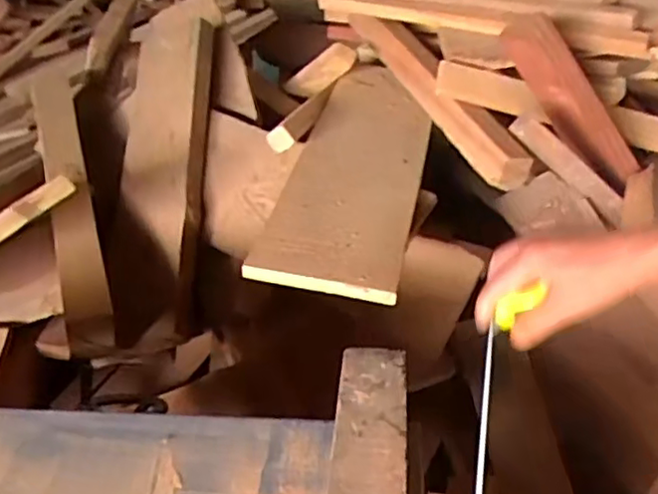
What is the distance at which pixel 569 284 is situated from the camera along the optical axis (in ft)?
1.709

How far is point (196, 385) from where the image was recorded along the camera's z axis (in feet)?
3.861

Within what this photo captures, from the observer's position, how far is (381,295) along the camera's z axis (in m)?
0.933

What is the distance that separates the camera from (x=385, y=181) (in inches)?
48.86

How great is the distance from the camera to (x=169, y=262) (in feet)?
4.040

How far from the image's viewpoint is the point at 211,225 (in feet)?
4.325

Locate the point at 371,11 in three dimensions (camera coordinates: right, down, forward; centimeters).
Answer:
(10.8, -59.2, 166.2)

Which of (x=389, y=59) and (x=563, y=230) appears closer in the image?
(x=563, y=230)

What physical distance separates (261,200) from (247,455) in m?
0.709

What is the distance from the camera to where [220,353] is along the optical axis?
136.7 centimetres

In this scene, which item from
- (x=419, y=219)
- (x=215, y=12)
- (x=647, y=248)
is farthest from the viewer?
(x=215, y=12)

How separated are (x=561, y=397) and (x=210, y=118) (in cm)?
93.6

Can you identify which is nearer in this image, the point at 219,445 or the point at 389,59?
the point at 219,445

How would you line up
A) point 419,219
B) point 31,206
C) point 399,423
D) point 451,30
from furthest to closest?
point 451,30 → point 419,219 → point 31,206 → point 399,423

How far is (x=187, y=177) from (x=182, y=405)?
47.0 cm

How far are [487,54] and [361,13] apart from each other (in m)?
0.406

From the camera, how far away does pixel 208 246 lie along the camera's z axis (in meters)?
1.275

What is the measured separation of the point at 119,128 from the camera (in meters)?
1.509

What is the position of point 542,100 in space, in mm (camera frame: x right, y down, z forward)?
(404, -278, 1254)

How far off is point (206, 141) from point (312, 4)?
3.821 ft

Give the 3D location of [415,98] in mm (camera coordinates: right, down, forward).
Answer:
(191, -329, 1460)

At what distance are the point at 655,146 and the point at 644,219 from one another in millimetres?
205
